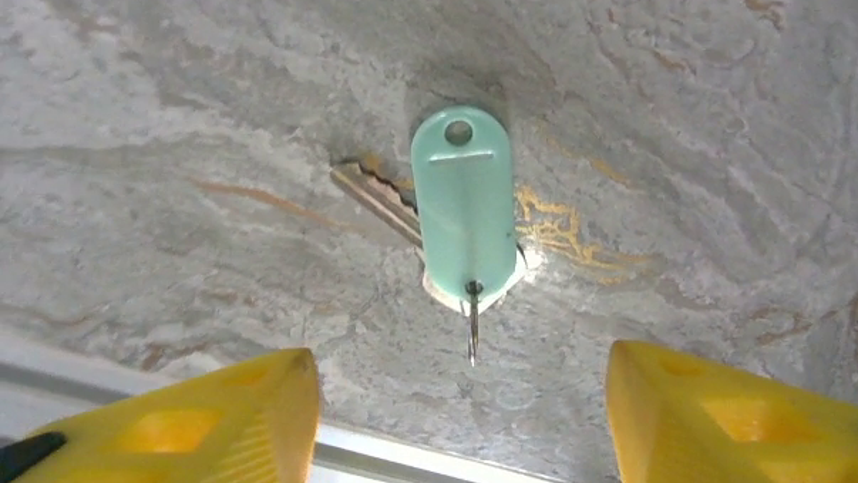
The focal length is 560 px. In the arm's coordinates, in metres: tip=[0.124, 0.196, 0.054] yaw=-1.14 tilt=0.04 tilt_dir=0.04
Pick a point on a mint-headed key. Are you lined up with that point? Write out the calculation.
Mint-headed key: at (463, 201)
Where the gripper would land: (458, 244)
Gap right in the image ≈ 0.001 m
Gap up in the image ≈ 0.012 m
Image right, in the arm's axes = (cos(yaw), sin(yaw)) = (cos(-1.14), sin(-1.14)) = (0.418, -0.909)
Image up, in the arm's axes = (-sin(yaw), cos(yaw)) = (0.909, 0.418)
Move = gap right * image right + gap up * image up = 0.001 * (0.418, -0.909) + 0.012 * (0.909, 0.418) = (0.011, 0.004) m
New position = tip + move = (0.124, 0.196) + (0.011, 0.004) = (0.135, 0.200) m
Length of the move = sqrt(0.011^2 + 0.004^2) = 0.012 m
Lined up (within 0.02 m)? 0.012 < 0.02, so yes
